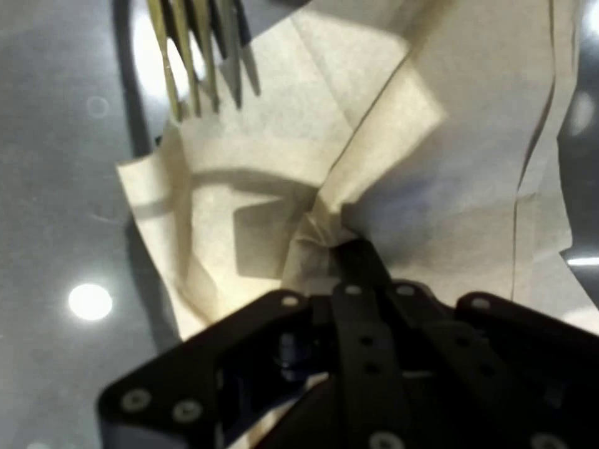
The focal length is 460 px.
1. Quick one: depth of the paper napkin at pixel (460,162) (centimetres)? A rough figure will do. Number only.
16
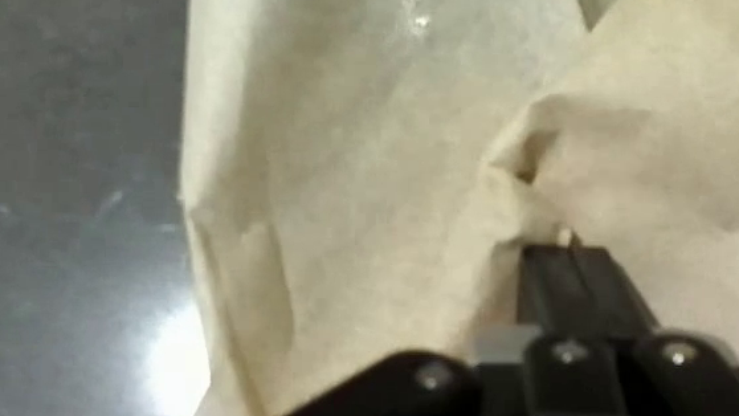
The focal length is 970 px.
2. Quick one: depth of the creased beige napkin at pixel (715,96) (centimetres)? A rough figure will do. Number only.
18
